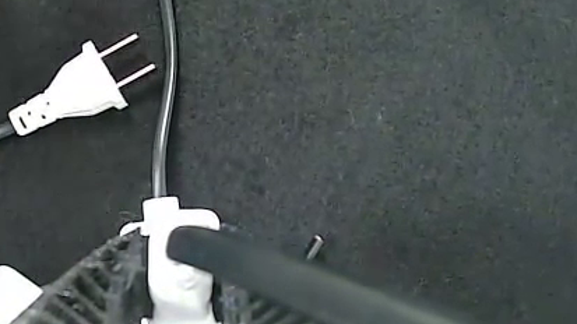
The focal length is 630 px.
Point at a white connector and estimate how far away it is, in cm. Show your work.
Position in the image: (84, 90)
Endpoints: (72, 59), (87, 114)
Size in the image = √((87 - 72)² + (114 - 59)²) = 57 px
True size ≈ 2.0 cm
Depth = focal length × true size / size in the image = 630 × 2.0 / 57 = 22.1 cm
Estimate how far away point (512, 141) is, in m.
0.227
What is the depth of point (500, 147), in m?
0.226
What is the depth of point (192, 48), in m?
0.230
